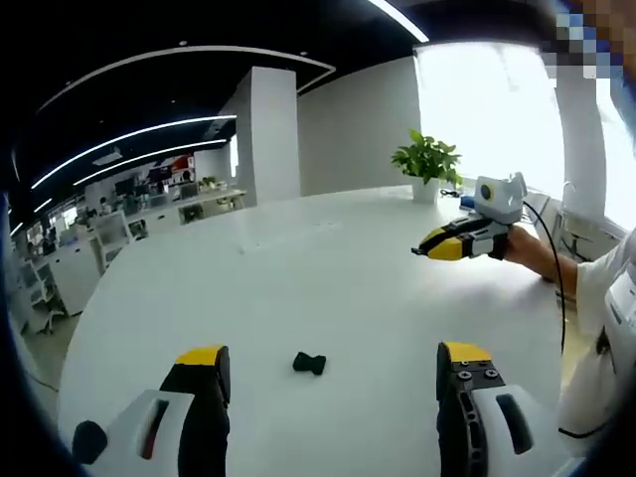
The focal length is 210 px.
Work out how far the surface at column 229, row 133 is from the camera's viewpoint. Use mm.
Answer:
approximately 4419 mm
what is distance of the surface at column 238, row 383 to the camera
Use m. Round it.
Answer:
approximately 0.16 m
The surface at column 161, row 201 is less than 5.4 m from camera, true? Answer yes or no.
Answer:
yes
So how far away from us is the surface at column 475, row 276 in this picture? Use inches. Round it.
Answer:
approximately 12 in
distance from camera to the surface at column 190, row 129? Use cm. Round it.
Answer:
approximately 376 cm
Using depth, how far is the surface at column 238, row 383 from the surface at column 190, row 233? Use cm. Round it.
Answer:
approximately 69 cm
